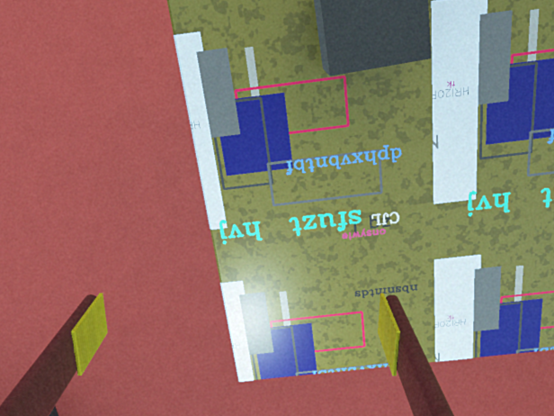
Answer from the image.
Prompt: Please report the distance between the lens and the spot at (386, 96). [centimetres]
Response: Approx. 42.9 centimetres.

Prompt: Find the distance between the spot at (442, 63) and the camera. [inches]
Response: Approx. 16.5 inches.

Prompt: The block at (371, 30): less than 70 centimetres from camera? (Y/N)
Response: Y.

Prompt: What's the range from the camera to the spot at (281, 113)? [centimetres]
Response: Approx. 43.5 centimetres.

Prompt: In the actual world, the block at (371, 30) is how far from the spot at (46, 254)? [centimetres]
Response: Approx. 124.4 centimetres.

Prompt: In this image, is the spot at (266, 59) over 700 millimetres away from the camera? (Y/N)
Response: N.

